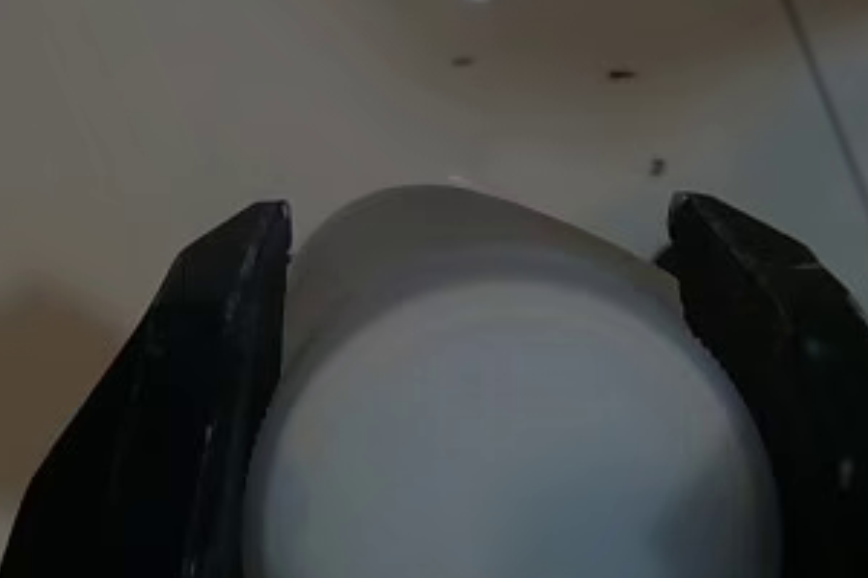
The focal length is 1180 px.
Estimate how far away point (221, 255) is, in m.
0.09
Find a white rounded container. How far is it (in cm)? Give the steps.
Position in the image: (501, 538)
Endpoints: (251, 464), (780, 563)
Span in pixels = √((780 - 251)² + (563 - 464)²) = 538 px
Actual span ≈ 3.4 cm
Distance = focal length · actual span / span in pixels = 1180 · 3.4 / 538 = 7.5 cm
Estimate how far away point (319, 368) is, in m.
0.08
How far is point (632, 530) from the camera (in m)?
0.07
